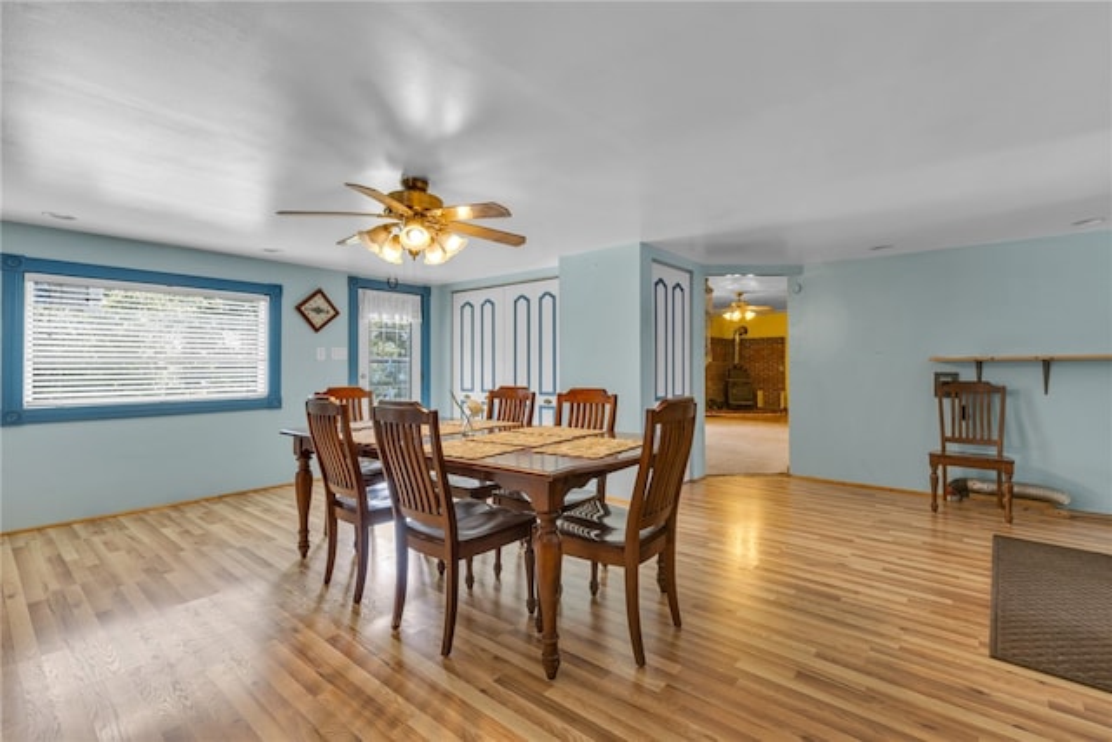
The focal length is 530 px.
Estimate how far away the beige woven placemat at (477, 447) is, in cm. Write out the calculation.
Endpoints: (441, 445), (520, 450)
True size ≈ 35.6 cm
Size in pixels = sqrt((520 - 441)^2 + (450 - 445)^2) = 79 px
Distance = focal length * true size / size in pixels = 530 * 35.6 / 79 = 238.8 cm
